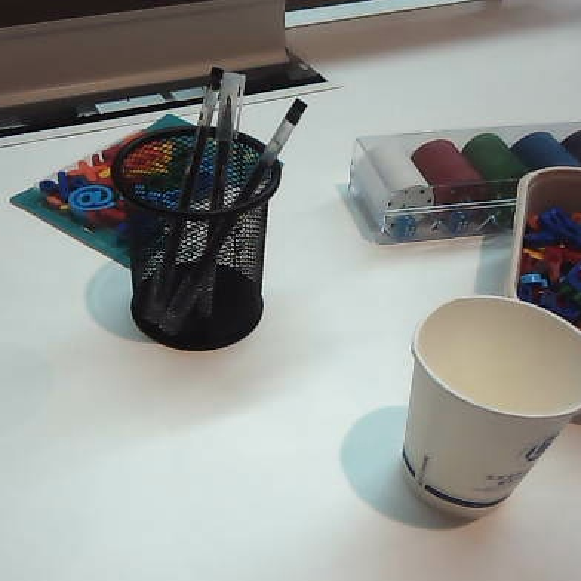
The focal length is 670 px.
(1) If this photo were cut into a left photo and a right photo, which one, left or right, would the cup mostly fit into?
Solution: Right
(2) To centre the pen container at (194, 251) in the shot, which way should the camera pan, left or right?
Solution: Left
